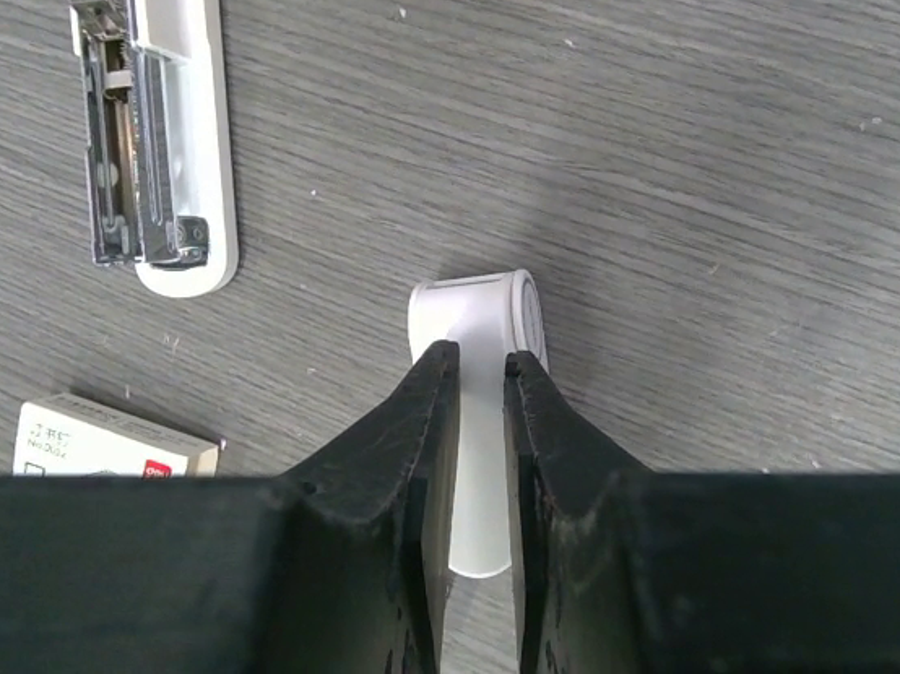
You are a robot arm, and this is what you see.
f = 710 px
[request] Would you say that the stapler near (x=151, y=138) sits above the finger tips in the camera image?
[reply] yes
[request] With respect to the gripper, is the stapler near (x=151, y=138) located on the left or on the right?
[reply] left
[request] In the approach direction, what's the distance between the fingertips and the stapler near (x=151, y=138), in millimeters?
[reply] 58
